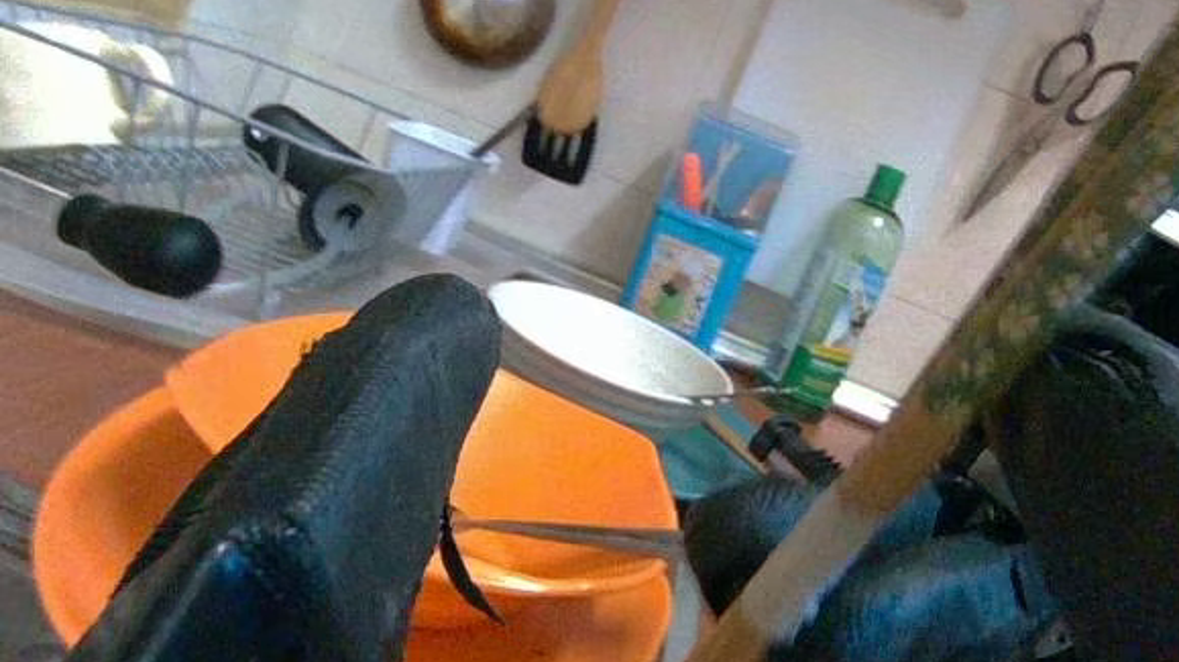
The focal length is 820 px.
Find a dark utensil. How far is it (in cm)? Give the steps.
Position in the image: (165, 251)
Edge pixels: (57, 221), (217, 267)
Size in pixels = √((217 − 57)² + (267 − 221)²) = 166 px
Real size ≈ 8.1 cm
Depth = focal length × real size / size in pixels = 820 × 8.1 / 166 = 40.0 cm
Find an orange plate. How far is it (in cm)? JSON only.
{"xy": [567, 658], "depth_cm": 29.6}
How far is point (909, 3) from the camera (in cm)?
77.9
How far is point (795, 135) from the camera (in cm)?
79.6
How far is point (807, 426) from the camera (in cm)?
75.2
